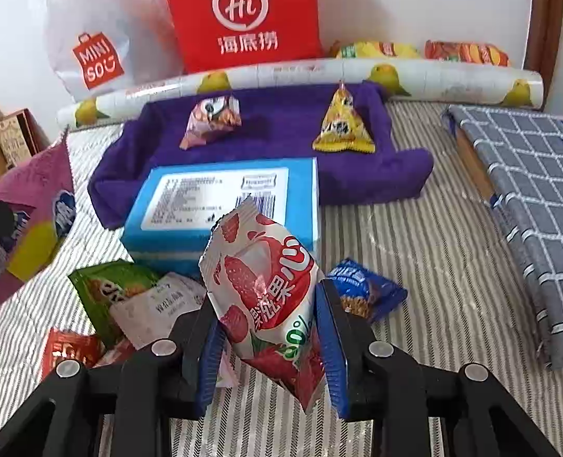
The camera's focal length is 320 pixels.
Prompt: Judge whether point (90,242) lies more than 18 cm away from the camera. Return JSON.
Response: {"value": true}

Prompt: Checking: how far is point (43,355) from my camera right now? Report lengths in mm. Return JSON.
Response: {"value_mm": 220}

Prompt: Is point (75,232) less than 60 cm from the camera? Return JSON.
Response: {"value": true}

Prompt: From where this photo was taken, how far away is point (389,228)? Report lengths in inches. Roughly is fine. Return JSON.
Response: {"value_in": 11}

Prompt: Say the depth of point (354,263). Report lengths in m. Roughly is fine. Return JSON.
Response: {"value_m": 0.25}

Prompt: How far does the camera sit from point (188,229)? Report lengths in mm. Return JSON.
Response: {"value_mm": 229}

